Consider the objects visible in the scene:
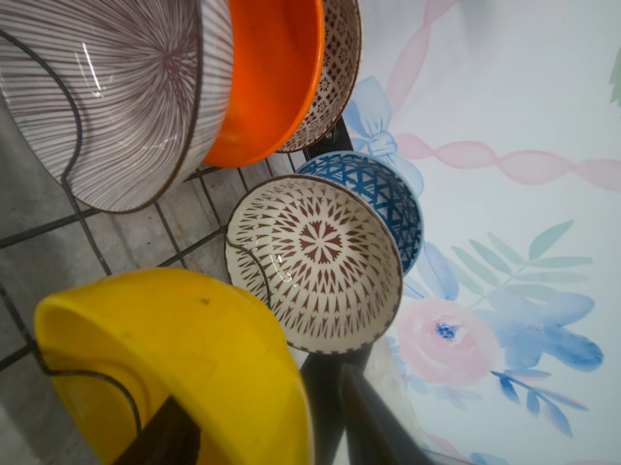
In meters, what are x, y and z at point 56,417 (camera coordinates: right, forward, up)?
(-0.114, 0.102, -0.079)

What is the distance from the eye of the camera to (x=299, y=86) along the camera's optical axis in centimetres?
13.6

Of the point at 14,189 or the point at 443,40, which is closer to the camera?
the point at 14,189

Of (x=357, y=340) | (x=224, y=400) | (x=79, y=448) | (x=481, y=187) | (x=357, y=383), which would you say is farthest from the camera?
(x=481, y=187)

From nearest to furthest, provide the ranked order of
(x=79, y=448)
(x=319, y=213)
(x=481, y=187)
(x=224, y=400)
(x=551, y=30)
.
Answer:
(x=224, y=400) < (x=79, y=448) < (x=319, y=213) < (x=551, y=30) < (x=481, y=187)

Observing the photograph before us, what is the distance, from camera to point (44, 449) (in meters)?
0.097

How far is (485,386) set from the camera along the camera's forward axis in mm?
394

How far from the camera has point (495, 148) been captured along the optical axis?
0.933ft

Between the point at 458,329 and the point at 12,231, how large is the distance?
445 millimetres

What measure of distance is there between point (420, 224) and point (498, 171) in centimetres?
15.0

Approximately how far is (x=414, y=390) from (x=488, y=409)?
0.092 metres

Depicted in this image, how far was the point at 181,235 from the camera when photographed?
0.541 feet

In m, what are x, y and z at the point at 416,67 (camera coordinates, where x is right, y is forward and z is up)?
(0.103, 0.280, 0.156)

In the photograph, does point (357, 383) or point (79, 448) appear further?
point (79, 448)

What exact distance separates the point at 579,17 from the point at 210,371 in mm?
338

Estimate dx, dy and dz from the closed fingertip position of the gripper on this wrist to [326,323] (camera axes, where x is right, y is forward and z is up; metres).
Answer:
(0.025, 0.099, -0.011)

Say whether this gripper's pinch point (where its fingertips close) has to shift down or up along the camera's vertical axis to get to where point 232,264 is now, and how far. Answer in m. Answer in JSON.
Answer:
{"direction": "up", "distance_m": 0.029}

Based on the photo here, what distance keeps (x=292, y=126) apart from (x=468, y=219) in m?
0.260

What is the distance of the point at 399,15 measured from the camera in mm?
268

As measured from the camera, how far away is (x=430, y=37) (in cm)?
26.7

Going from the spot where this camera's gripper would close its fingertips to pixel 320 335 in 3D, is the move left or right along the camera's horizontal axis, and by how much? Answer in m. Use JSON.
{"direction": "right", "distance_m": 0.020}

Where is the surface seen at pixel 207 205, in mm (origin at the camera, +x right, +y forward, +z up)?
(-78, 185, 19)

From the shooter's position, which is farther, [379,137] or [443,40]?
[379,137]

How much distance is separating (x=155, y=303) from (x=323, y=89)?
0.161 m

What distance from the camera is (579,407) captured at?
354 mm

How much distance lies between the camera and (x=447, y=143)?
0.297 meters

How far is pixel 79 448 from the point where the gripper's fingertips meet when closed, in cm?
10.4
